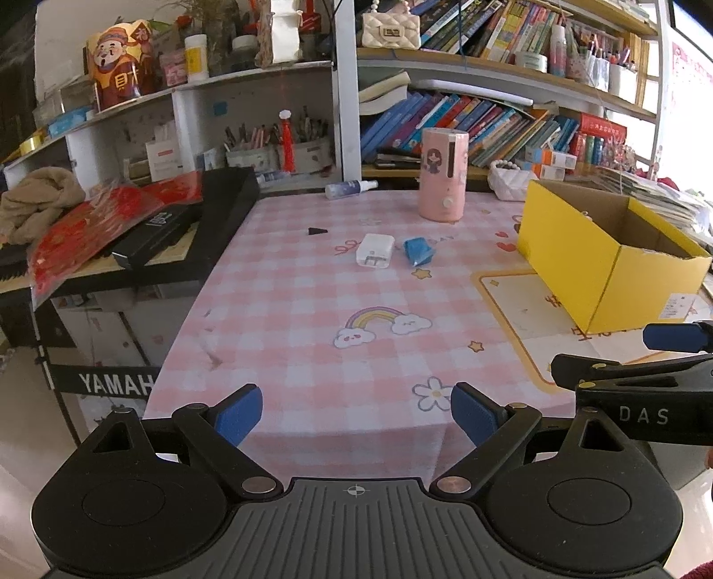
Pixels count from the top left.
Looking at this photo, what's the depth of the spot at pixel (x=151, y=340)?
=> 1039 millimeters
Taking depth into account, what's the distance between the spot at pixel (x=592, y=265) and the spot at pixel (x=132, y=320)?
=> 1255 millimeters
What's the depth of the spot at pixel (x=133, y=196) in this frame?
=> 602 millimeters
